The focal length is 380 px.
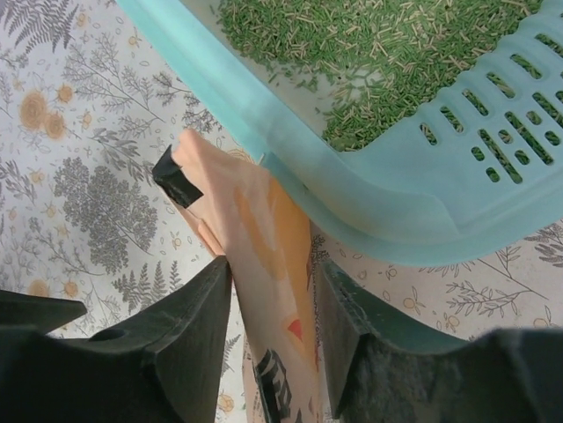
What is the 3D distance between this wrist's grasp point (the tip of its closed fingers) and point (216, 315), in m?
0.051

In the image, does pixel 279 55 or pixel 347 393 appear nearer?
pixel 347 393

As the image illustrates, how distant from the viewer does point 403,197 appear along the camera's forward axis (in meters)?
0.185

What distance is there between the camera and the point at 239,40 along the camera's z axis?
1.101ft

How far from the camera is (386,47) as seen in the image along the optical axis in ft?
0.947

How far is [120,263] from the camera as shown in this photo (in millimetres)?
401

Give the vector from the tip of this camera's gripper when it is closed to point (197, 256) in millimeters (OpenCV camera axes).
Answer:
(-78, 23, 217)

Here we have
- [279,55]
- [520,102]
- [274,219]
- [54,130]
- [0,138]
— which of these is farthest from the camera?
[0,138]

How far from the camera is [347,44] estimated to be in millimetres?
301

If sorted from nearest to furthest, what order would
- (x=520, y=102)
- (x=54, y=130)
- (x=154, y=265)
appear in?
(x=520, y=102), (x=154, y=265), (x=54, y=130)

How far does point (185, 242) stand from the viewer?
0.370 metres

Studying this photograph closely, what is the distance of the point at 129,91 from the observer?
38.8 centimetres

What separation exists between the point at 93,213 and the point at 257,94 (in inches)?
11.54

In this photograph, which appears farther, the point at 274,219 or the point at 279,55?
the point at 279,55

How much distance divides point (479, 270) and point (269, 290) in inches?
8.01

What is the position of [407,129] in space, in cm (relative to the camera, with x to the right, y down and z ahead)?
(6.8, -4.4, 20.7)

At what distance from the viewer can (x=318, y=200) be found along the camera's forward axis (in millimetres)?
219

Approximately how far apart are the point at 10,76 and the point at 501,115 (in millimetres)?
526

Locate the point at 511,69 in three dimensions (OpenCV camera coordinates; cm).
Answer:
(11.1, -6.9, 18.4)

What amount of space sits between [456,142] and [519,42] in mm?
57

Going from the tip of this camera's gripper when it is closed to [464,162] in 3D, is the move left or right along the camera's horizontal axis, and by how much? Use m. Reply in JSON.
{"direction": "right", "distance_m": 0.092}

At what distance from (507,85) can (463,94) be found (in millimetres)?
19

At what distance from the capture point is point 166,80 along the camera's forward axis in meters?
0.371

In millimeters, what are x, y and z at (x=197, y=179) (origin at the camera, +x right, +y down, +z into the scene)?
(-29, -11, 132)

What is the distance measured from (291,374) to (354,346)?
0.084 metres

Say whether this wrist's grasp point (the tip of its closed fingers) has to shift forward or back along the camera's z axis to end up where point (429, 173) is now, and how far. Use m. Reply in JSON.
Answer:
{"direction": "forward", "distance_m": 0.041}

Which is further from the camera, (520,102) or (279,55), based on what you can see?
(279,55)
